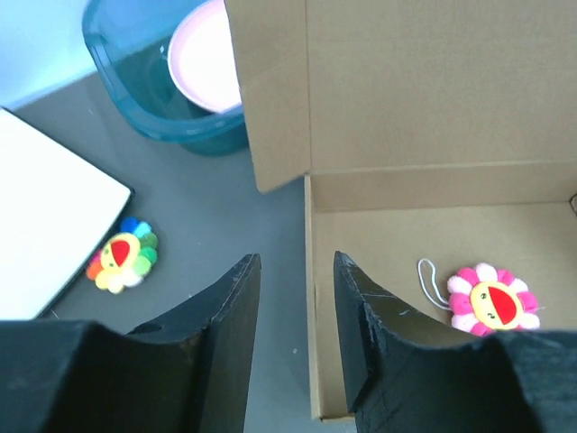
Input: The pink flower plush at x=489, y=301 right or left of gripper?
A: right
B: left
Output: A
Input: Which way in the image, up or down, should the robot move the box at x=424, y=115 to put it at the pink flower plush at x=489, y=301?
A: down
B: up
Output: A
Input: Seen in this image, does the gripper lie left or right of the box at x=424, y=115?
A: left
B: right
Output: A
